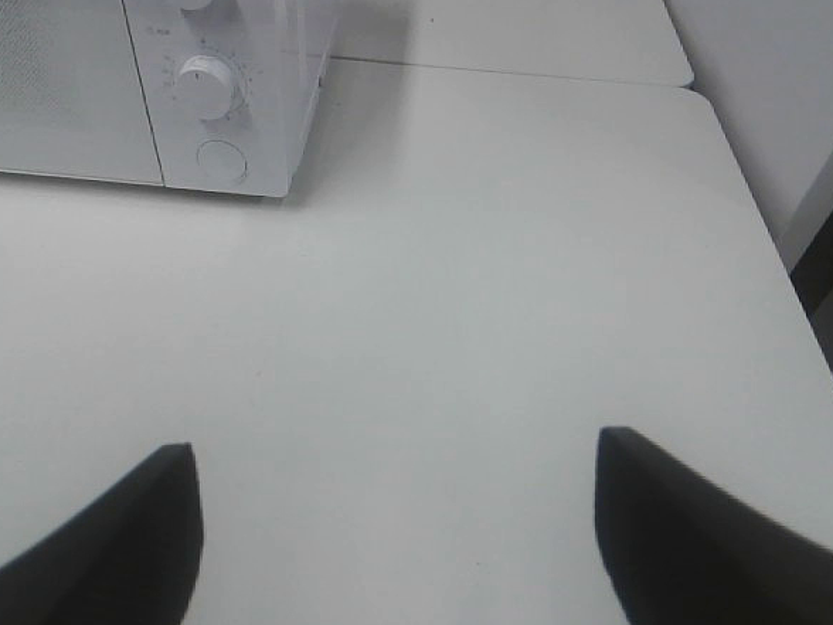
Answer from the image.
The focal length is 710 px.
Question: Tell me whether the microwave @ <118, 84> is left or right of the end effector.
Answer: left

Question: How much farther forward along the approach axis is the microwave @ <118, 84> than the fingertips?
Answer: 400 millimetres

